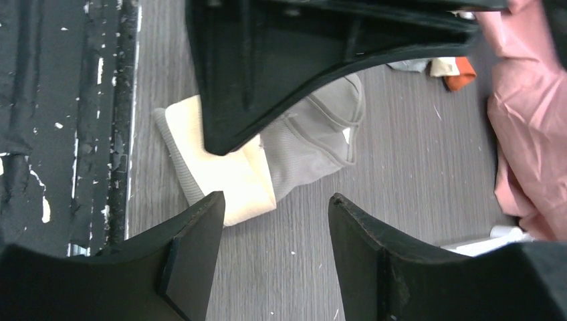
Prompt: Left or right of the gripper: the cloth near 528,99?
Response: Right, that's it.

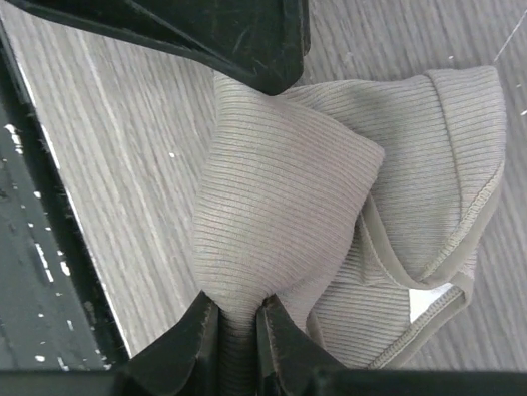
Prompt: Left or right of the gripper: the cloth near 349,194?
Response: Right, that's it.

